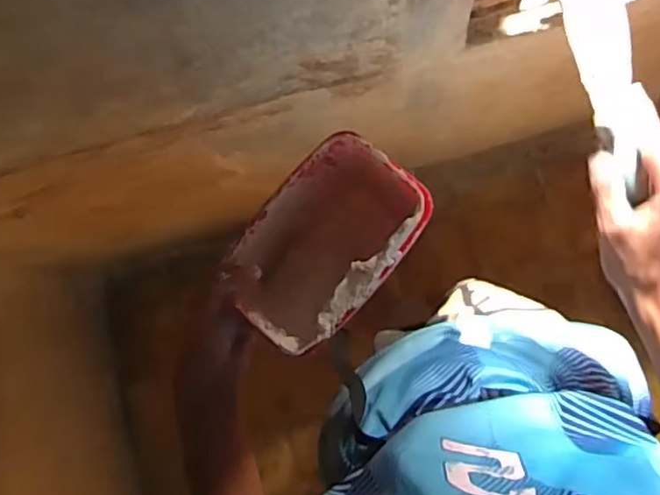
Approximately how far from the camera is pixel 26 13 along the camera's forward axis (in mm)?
412

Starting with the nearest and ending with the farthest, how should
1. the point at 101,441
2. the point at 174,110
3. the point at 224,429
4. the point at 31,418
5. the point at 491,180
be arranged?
the point at 224,429
the point at 174,110
the point at 31,418
the point at 101,441
the point at 491,180

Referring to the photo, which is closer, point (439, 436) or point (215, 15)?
point (439, 436)

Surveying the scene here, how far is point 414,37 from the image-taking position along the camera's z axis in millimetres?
651

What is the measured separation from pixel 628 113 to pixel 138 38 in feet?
1.284

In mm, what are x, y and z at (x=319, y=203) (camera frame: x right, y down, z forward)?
(-8, -35, 487)

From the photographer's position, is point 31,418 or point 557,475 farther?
point 31,418

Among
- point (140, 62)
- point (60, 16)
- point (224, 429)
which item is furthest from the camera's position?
point (140, 62)

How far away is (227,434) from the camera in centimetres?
49.3

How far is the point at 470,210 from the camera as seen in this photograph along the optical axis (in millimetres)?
1530

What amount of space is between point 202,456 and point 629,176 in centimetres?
39.5

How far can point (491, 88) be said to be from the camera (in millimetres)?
1105

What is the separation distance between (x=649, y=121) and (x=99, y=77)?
462mm

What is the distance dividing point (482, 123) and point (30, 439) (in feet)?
3.432

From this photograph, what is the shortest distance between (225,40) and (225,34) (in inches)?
0.50

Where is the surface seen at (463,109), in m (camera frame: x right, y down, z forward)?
(0.248, -0.258, 1.135)

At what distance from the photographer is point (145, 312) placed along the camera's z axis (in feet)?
5.185

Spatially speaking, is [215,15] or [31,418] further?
[31,418]

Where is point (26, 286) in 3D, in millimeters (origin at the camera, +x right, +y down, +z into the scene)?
(-610, 79, 1219)

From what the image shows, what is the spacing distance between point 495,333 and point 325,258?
0.759 ft

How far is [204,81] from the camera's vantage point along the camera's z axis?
0.625 metres

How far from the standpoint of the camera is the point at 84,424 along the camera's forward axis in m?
1.280

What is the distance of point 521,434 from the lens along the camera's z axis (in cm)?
45.7
